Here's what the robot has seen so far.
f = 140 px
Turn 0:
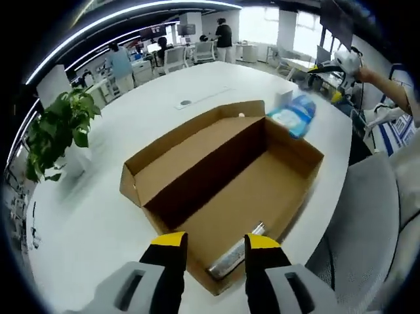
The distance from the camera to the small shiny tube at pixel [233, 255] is 181 mm.
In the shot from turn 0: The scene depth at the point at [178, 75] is 738 mm.
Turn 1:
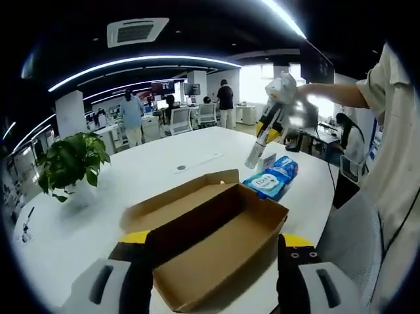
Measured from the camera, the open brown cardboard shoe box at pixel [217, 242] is 301 mm away.
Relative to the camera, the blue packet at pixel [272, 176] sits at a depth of 476 mm.
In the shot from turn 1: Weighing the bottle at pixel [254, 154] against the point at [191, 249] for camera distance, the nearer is the point at [191, 249].
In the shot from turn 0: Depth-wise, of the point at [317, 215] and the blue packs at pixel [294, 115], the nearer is the point at [317, 215].
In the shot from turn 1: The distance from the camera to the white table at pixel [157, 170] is 610 mm.
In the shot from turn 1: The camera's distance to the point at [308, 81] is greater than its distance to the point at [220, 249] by 328 mm.
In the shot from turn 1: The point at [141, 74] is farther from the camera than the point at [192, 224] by 3694 mm.
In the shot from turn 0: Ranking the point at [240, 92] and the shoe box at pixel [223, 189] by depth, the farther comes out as the point at [240, 92].
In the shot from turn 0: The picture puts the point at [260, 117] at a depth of 273 mm.
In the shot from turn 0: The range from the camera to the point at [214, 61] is 2475 mm.
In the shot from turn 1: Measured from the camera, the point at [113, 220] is 337 mm away.
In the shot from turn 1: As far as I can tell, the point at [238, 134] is 1088 mm from the camera.
